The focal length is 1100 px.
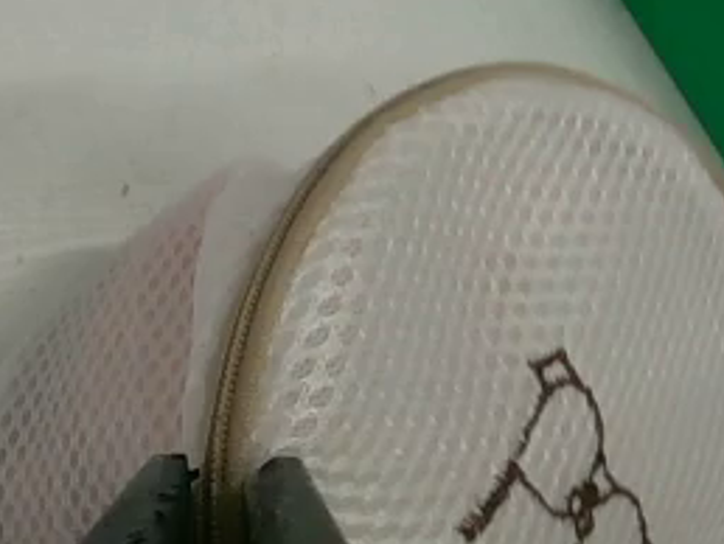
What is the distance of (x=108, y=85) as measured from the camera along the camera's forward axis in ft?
1.01

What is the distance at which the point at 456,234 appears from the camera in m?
0.18

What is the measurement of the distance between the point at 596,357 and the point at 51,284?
0.501 ft

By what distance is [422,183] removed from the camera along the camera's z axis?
173mm

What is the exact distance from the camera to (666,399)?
210 millimetres

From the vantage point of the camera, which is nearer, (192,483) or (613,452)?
(192,483)

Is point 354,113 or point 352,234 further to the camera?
point 354,113

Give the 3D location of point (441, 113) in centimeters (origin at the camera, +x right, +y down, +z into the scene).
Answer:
(1.3, -2.5, 17.7)

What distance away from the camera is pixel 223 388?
0.480 ft

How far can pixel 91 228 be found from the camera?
0.30 m

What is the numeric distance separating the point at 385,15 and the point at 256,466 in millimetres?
263

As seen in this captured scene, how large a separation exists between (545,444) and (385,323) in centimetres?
4.1

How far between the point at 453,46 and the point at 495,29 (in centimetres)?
2.5

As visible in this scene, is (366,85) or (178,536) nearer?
(178,536)

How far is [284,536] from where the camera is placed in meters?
0.11

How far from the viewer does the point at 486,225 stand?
18.1 cm

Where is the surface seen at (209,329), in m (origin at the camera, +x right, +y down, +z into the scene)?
(-0.022, 0.008, 0.155)

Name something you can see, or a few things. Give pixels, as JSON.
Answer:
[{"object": "mesh", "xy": [122, 379]}]
